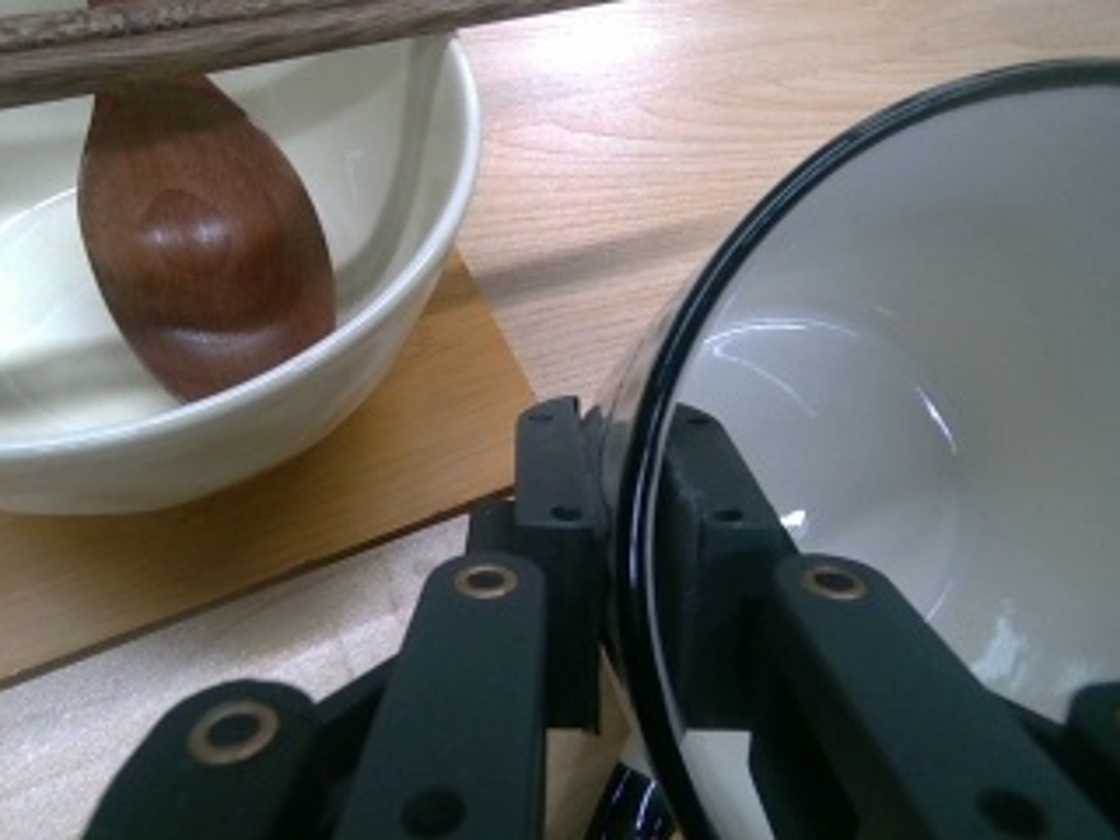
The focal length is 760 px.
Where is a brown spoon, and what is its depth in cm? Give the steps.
Location: (201, 264)
Endpoints: (91, 269), (302, 185)
Size in the image = sqrt((302 - 91)^2 + (269 - 185)^2) = 227 px
Real size ≈ 4.0 cm
Depth = focal length * real size / size in the image = 760 * 4.0 / 227 = 13.4 cm
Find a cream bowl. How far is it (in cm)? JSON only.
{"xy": [145, 421], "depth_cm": 8.7}
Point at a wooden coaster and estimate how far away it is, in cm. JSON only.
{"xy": [54, 596], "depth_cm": 13.9}
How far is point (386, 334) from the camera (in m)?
0.11
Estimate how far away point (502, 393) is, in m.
0.17
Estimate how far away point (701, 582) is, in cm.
7.7
